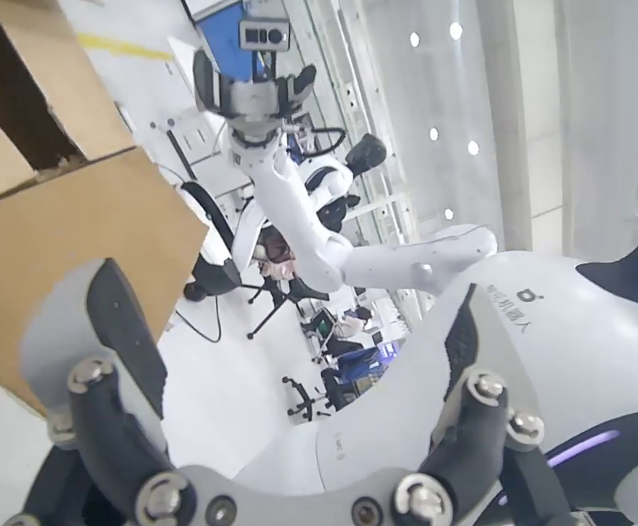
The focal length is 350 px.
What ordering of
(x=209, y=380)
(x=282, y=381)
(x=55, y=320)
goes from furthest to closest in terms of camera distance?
1. (x=282, y=381)
2. (x=209, y=380)
3. (x=55, y=320)

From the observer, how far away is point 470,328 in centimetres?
10.6

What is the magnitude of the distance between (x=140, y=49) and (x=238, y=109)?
3.42 m

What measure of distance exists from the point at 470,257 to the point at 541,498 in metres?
0.55

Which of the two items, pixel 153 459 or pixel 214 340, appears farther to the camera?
pixel 214 340

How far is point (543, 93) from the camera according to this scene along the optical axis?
439.4 centimetres

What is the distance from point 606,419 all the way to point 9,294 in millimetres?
426

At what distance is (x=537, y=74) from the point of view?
4.26 metres

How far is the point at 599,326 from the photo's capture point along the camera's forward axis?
1.081 feet

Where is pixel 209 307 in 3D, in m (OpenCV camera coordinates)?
(-0.794, 0.328, 2.487)

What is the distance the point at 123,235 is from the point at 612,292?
0.47 m

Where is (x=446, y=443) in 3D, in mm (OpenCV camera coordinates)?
(27, 39, 75)

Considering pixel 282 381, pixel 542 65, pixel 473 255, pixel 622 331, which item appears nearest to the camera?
pixel 622 331

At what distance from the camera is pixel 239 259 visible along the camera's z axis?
86.46 inches

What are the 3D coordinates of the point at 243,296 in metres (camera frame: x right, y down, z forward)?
(-0.725, 0.327, 3.315)

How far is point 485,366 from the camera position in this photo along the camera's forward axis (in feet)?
0.30

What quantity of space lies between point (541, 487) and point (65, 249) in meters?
0.23

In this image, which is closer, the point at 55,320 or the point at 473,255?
the point at 55,320

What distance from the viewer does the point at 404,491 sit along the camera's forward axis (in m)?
0.06

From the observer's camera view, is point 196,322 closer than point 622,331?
No

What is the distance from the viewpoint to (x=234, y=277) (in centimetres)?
218.3

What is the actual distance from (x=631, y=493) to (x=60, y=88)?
578 millimetres

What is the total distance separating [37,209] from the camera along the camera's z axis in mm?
177
